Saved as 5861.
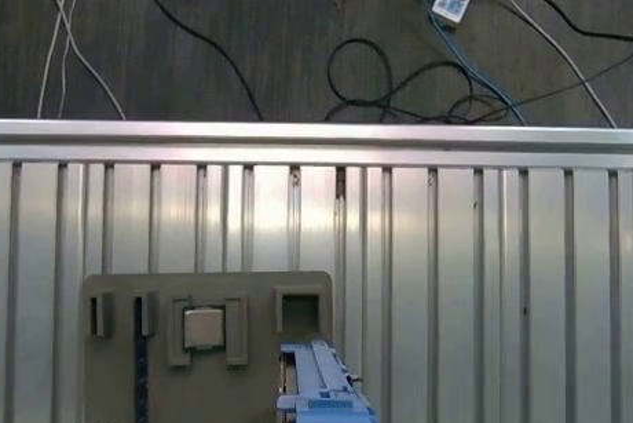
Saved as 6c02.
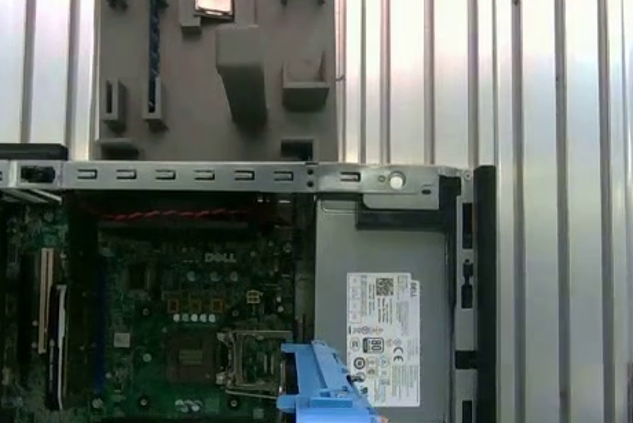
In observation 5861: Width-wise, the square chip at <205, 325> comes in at 3.2 centimetres.
